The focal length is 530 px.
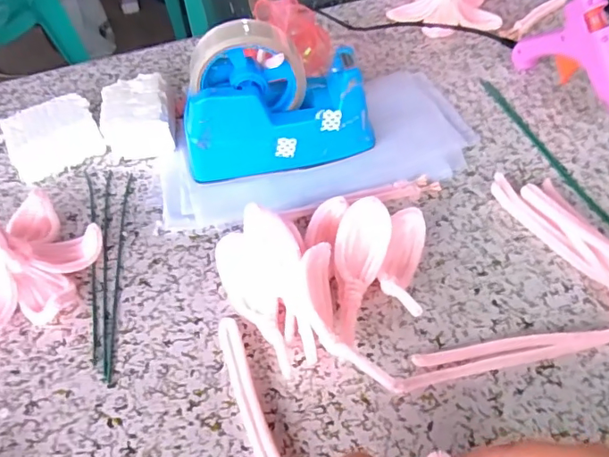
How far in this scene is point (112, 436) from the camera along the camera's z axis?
327mm

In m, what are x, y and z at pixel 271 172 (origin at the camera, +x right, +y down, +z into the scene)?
(-0.028, -0.048, 0.458)

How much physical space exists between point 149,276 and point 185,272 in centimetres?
2.7

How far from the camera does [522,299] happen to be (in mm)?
366

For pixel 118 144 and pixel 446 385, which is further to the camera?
pixel 118 144

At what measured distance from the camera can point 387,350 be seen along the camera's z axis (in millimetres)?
350

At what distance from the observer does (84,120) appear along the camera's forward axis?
1.551 ft

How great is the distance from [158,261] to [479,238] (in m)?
0.246

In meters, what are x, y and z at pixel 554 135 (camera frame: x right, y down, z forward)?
(0.218, -0.082, 0.463)

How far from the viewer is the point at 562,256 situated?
1.258ft

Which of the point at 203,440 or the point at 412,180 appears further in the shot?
the point at 412,180

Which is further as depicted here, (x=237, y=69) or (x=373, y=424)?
(x=237, y=69)

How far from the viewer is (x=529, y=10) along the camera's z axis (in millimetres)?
585

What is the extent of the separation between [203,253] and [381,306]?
143 mm

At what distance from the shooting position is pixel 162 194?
1.481 ft

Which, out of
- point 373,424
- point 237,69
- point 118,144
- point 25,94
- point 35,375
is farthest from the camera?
point 25,94

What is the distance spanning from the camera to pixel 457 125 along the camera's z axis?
476 mm

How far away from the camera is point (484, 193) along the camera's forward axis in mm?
427

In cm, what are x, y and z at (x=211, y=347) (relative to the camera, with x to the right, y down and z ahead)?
(-6.3, 8.1, 36.0)

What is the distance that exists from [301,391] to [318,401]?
0.50 inches

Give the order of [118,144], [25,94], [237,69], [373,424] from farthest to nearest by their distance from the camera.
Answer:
1. [25,94]
2. [118,144]
3. [237,69]
4. [373,424]

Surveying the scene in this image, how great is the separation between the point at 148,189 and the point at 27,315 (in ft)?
0.456

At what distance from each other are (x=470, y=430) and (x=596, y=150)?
274mm
